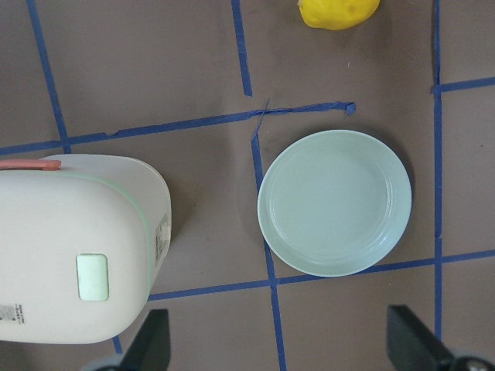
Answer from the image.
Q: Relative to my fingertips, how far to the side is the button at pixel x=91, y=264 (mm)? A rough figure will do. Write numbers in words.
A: left: one hundred forty-seven millimetres
